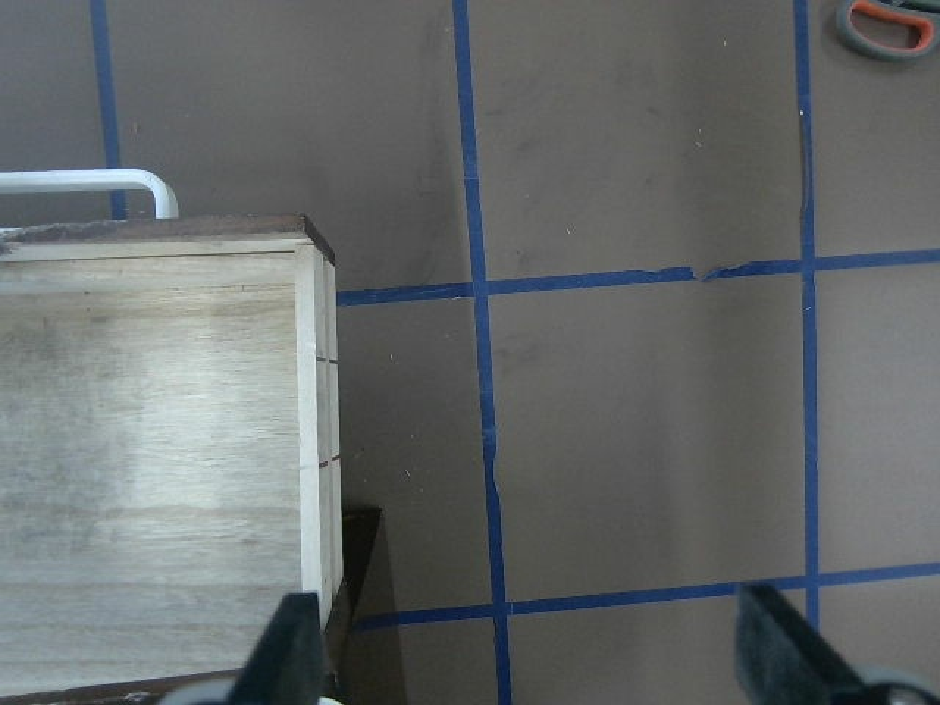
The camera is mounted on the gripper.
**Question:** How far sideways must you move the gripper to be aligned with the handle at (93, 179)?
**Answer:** left by 20.5 cm

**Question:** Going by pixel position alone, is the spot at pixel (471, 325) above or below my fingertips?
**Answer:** above

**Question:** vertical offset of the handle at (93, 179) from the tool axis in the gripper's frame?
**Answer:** up by 12.7 cm

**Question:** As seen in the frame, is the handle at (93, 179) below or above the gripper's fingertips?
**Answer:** above

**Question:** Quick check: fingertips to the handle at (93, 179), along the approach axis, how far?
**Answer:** 19.5 cm

